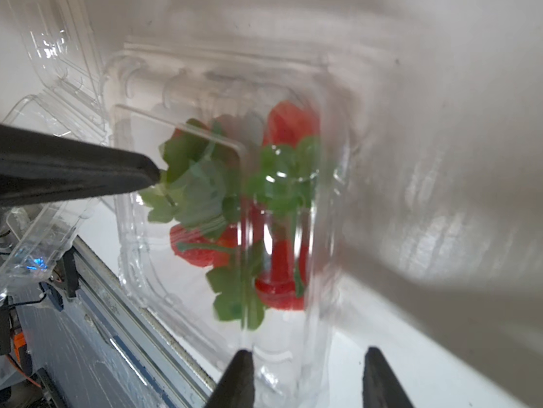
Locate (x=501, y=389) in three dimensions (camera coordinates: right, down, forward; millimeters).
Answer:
(67, 50, 92)

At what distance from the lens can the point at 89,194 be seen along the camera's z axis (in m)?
0.128

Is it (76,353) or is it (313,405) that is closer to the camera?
(313,405)

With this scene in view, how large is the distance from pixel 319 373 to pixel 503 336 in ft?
0.250

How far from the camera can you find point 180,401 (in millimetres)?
251

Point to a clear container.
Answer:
(182, 88)

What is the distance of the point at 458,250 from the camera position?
88 millimetres

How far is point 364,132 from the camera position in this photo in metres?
0.093

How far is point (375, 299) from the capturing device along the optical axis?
111mm

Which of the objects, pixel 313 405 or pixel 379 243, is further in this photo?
pixel 313 405

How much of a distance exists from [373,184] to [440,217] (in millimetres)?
21

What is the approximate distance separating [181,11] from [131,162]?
0.184 feet

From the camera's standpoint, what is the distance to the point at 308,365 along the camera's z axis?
5.57 inches

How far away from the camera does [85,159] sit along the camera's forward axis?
0.377ft

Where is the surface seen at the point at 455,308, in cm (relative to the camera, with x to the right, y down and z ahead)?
(5.4, 2.8, 9.4)

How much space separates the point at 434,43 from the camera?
0.072 metres

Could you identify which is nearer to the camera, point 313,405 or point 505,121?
point 505,121

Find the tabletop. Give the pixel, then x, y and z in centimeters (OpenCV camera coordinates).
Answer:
[535, 48], at (5.4, -2.9, 6.1)
